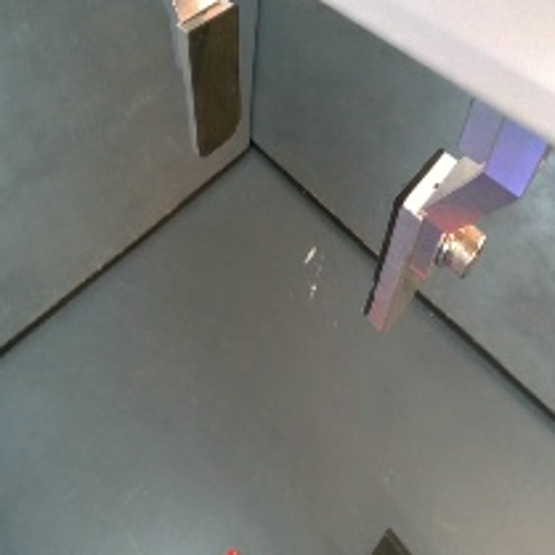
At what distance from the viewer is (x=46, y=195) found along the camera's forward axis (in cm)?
33.1

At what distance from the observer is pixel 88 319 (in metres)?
0.341

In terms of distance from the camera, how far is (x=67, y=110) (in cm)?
33.7

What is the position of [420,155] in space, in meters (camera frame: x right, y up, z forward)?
(0.122, 0.078, 0.358)

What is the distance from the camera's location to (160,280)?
14.26 inches

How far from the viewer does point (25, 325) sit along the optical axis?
32.7 centimetres

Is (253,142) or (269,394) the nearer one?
(269,394)

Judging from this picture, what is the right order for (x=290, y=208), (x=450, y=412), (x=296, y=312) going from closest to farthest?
(x=450, y=412)
(x=296, y=312)
(x=290, y=208)

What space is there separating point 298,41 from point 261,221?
144 millimetres

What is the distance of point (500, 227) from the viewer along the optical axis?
1.072 feet

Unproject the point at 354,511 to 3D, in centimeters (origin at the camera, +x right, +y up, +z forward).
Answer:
(5.2, -11.8, 27.7)

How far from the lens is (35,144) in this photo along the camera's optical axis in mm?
326

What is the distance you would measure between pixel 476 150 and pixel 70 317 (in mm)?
330

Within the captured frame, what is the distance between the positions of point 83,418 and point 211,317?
0.369 ft

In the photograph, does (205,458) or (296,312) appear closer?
(205,458)

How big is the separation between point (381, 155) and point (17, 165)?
30.2cm

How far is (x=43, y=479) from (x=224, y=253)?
19.4cm

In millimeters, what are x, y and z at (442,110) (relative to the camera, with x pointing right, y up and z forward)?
(136, 104, 350)

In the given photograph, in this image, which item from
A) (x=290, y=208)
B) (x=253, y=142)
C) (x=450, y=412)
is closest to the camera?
(x=450, y=412)

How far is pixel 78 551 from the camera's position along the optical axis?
0.259 metres

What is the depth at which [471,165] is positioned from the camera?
0.103 m

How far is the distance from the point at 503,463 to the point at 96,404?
297 mm

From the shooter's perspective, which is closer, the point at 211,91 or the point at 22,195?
the point at 211,91
